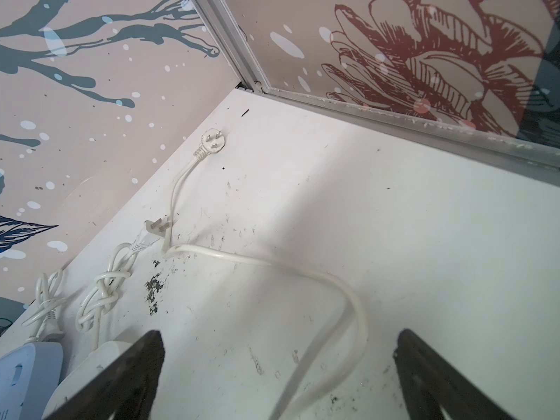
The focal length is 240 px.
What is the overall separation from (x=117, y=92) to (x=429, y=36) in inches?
17.12

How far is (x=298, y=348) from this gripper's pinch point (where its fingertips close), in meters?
0.092

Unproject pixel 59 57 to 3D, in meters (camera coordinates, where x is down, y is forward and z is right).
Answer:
(-0.202, 0.329, -0.311)

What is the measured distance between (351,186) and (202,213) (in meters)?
0.188

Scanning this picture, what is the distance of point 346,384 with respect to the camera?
0.151 metres

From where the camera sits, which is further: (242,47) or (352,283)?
(242,47)

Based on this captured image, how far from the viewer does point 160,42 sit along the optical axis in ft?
1.259

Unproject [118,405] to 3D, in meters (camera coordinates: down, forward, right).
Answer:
(0.055, 0.071, -0.048)

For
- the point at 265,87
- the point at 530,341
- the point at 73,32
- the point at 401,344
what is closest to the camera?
the point at 401,344

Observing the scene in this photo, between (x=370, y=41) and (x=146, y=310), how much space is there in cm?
36.1

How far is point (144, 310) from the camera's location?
0.267 metres

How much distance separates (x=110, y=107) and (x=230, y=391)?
42.6cm

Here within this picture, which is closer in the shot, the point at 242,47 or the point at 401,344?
the point at 401,344

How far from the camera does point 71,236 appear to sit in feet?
1.396

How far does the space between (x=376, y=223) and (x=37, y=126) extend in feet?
1.574

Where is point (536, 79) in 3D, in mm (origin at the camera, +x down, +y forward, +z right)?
(-88, 169, 186)

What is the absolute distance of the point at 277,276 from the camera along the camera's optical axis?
0.210 m

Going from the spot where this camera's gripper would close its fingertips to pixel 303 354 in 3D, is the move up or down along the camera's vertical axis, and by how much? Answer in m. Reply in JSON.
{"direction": "down", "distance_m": 0.047}

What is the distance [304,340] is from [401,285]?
0.256 feet

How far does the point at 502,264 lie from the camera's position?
143 mm

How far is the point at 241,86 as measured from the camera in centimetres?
49.3

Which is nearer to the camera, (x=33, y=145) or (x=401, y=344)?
(x=401, y=344)

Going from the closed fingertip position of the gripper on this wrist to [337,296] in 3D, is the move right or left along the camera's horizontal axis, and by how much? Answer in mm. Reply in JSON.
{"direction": "right", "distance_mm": 44}

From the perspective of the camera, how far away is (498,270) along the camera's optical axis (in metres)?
0.142

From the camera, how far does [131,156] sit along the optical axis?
431 mm

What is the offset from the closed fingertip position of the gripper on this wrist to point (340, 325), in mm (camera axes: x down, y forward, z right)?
(27, 73, 44)

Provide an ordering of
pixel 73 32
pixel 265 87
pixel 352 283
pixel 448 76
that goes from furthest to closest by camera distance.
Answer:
1. pixel 265 87
2. pixel 73 32
3. pixel 448 76
4. pixel 352 283
